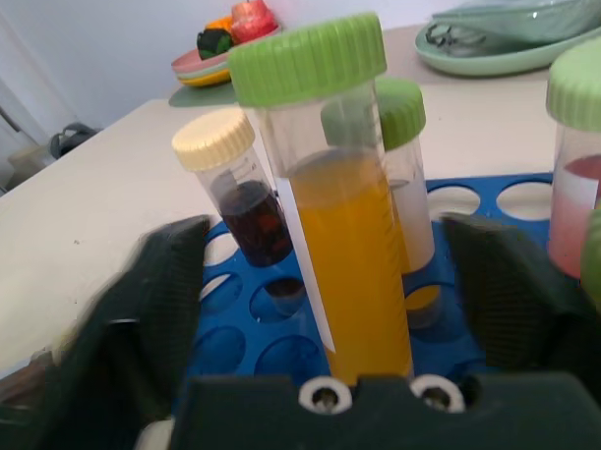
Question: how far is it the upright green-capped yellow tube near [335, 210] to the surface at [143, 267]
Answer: Approx. 4.5 centimeters

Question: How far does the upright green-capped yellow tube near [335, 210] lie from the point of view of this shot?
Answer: Approx. 9.3 centimeters

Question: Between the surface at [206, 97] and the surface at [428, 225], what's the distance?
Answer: Approx. 52.8 centimeters

